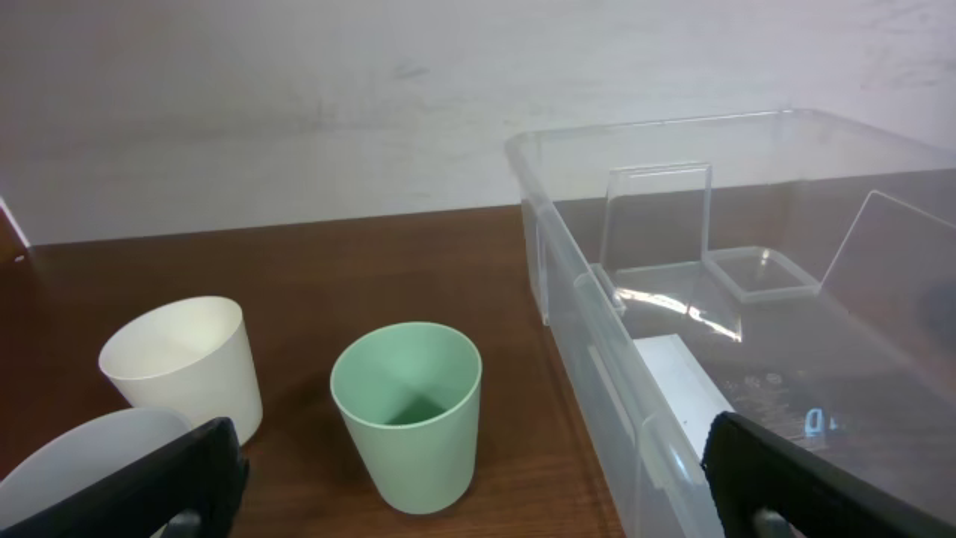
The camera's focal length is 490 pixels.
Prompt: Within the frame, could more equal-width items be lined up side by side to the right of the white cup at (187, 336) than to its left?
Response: Yes

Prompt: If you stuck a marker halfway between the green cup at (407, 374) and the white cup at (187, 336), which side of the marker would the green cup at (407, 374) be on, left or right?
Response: Right

